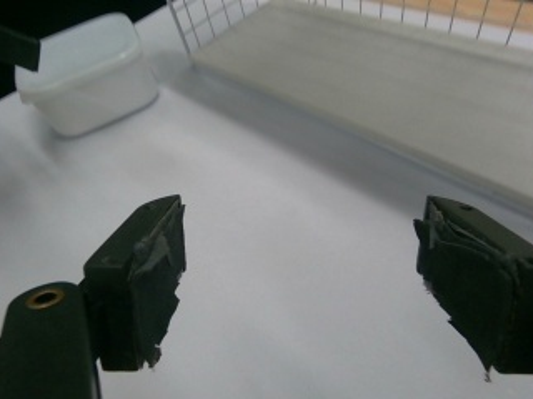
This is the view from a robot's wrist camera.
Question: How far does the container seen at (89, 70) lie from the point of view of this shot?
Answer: 0.334 m

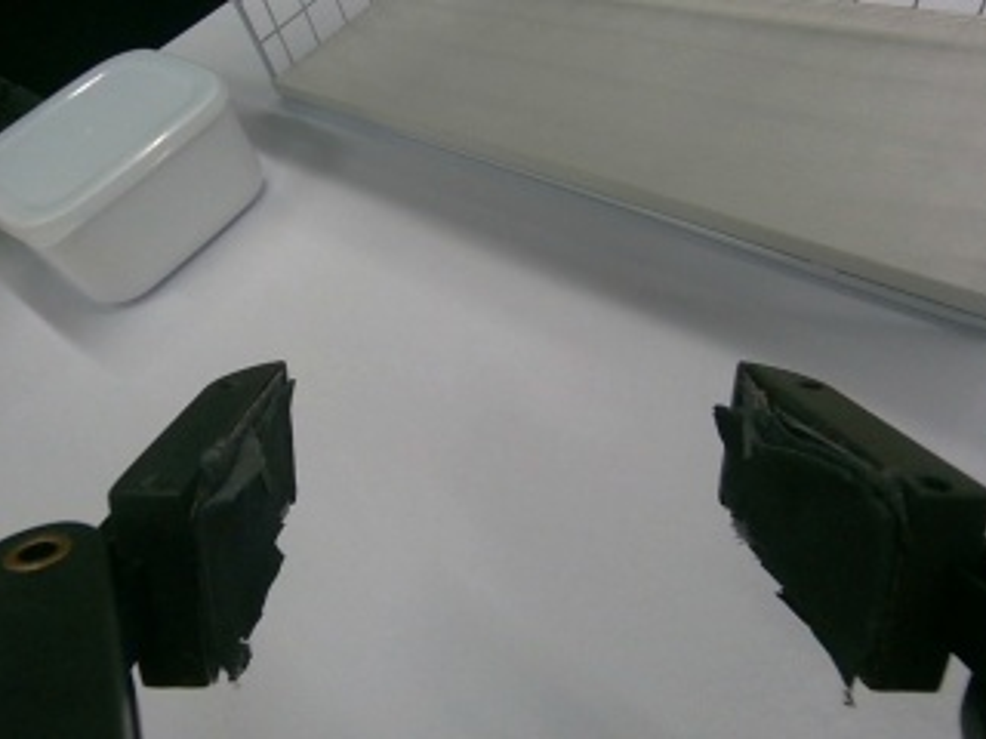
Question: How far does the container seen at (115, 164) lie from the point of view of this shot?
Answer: 0.302 m

